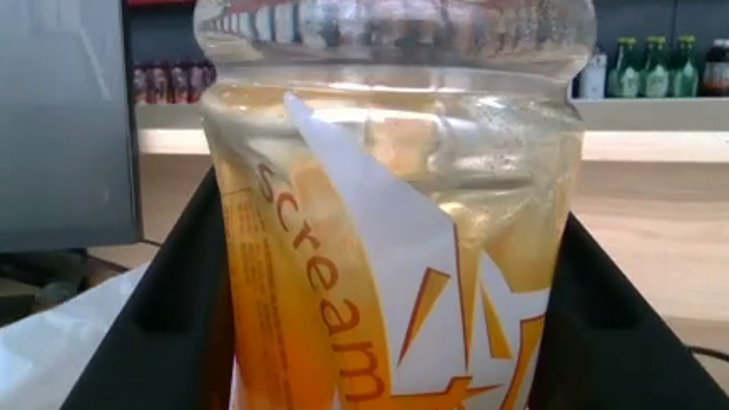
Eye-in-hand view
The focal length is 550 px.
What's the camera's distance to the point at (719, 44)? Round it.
The camera is 1.53 metres from the point at (719, 44).

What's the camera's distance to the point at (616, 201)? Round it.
The camera is 0.45 metres from the point at (616, 201).

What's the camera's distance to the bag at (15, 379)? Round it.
The camera is 0.16 metres from the bag at (15, 379).

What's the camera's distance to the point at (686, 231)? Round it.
The camera is 0.45 metres from the point at (686, 231).

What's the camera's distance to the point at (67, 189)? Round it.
The camera is 0.37 metres from the point at (67, 189).

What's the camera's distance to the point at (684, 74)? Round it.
The camera is 1.49 metres from the point at (684, 74).

